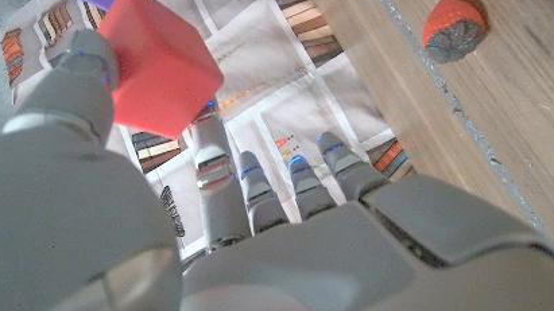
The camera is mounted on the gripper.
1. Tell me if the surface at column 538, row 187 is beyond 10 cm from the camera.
yes
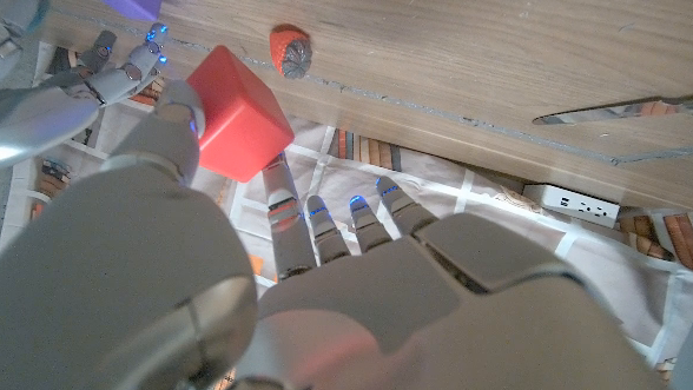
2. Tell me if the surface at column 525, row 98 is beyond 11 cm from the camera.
yes
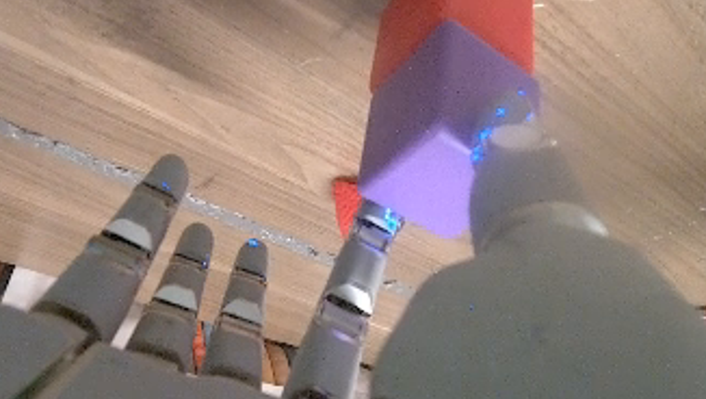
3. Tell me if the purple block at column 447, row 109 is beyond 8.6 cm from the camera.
yes
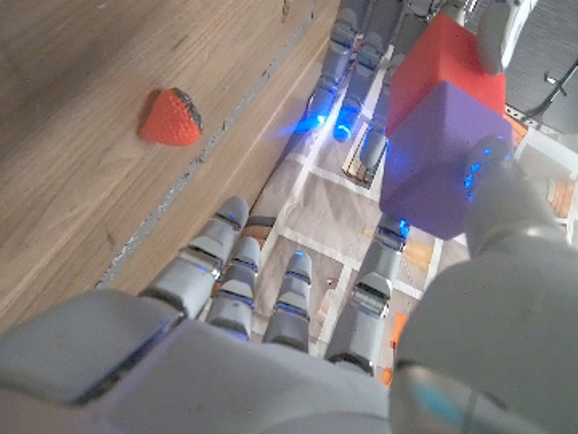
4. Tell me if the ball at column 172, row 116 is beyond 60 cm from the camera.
no
